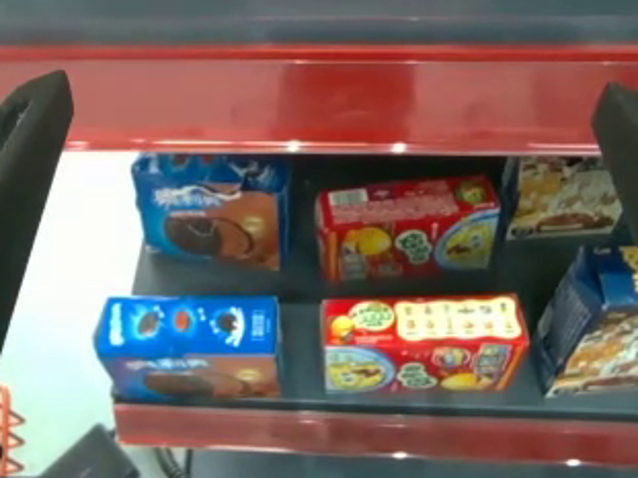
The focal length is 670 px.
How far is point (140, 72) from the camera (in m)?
0.239
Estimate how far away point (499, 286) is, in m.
0.612
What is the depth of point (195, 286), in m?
0.626
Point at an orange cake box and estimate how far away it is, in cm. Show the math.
Pixel: (446, 343)
Edge pixels: (325, 347), (528, 340)
Size in the image = sqrt((528 - 325)^2 + (347 - 340)^2) = 203 px
True size ≈ 14.9 cm
Distance from the camera = focal length * true size / size in the image = 670 * 14.9 / 203 = 49.2 cm
